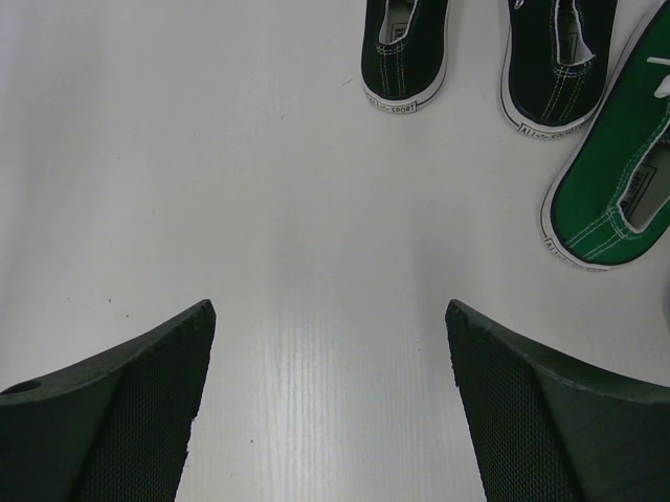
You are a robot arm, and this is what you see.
Operator: If a sheet were pulled sideways across the picture so it covered the black canvas sneaker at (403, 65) before the green shoe, which side would it come from, left or right?
A) right
B) left
Robot: B) left
Operator: In standard image pixel coordinates, would the check x(the black canvas sneaker) > x(the green shoe) pass?
A) no
B) yes
Robot: A) no
